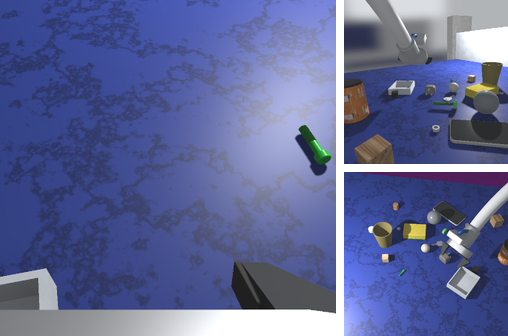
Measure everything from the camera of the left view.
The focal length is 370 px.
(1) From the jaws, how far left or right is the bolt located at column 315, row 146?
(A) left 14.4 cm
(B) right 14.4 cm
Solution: B
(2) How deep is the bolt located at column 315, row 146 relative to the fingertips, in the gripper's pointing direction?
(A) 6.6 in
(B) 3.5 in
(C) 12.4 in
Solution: A
